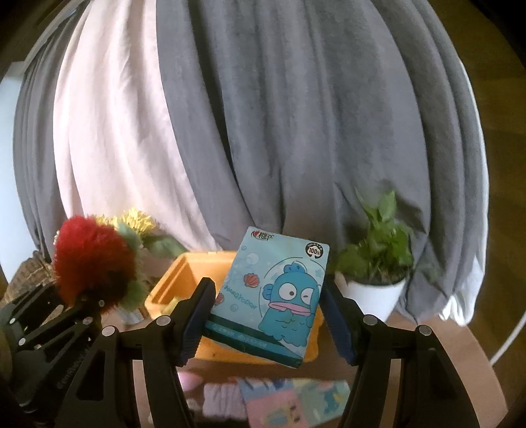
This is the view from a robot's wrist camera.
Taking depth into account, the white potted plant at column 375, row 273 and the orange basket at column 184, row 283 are 37.8cm apart.
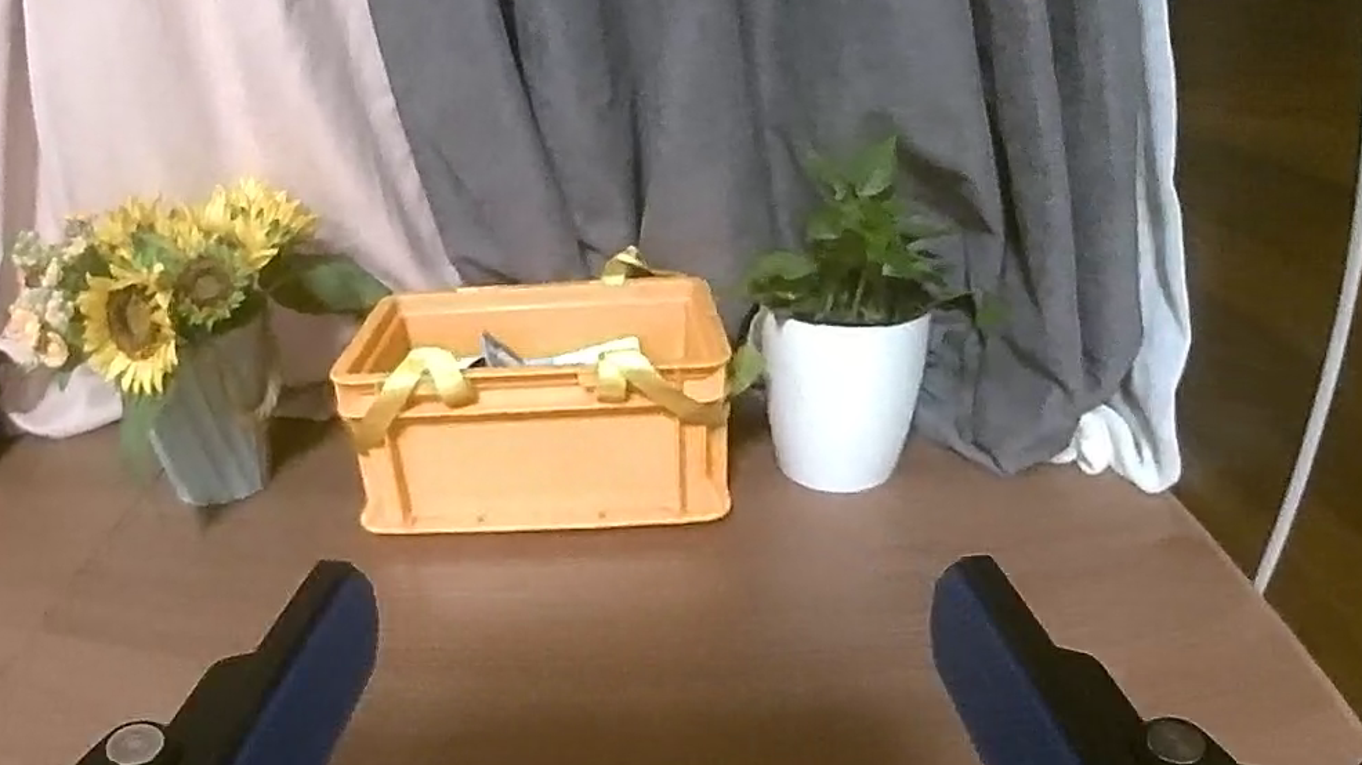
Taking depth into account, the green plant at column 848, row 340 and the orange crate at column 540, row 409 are 22.9cm apart.
